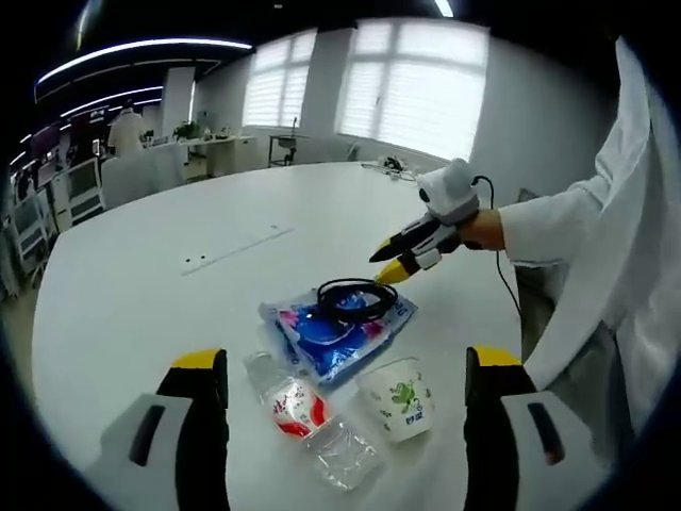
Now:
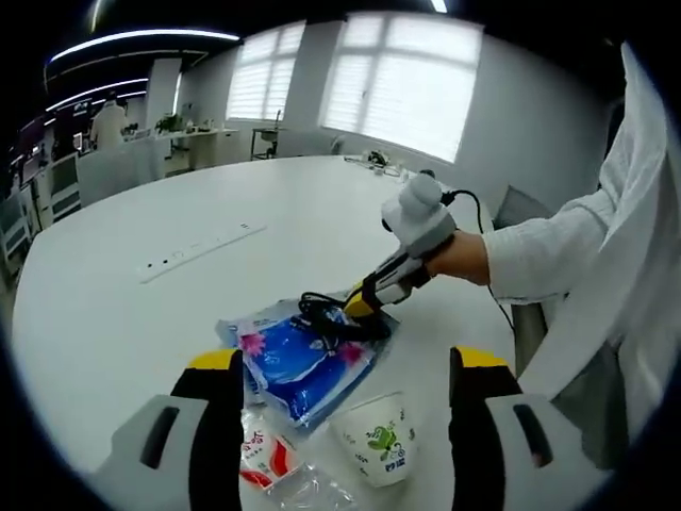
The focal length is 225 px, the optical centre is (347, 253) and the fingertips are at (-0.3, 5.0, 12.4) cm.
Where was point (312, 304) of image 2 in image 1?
[340, 289]
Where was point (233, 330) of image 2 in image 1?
[273, 312]
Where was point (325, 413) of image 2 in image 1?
[351, 371]
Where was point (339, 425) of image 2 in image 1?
[366, 385]
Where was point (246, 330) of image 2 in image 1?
[284, 308]
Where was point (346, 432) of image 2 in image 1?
[372, 390]
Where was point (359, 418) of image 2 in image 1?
[382, 381]
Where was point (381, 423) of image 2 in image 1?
[402, 380]
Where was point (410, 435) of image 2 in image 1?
[426, 394]
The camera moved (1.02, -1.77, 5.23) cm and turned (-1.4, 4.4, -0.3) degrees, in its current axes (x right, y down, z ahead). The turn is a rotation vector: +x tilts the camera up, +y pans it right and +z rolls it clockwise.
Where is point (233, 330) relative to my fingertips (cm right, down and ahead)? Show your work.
In image 1: (273, 312)
Lens distortion: too large to triangulate
Depth ≈ 22.4 cm
Right of the camera ≈ -13.0 cm
Down from the camera ≈ 8.8 cm
Offset = (right, down, depth) − fingertips = (-13.0, 8.8, 22.4) − (-0.3, 5.0, 12.4) = (-12.7, 3.8, 10.0) cm
Between the fingers? no
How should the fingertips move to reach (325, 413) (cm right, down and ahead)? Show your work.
In image 1: (351, 371)
Lens distortion: too large to triangulate
Depth ≈ 18.6 cm
Right of the camera ≈ -2.2 cm
Down from the camera ≈ 16.2 cm
Offset = (right, down, depth) − fingertips = (-2.2, 16.2, 18.6) − (-0.3, 5.0, 12.4) = (-1.9, 11.2, 6.2) cm
Between the fingers? no
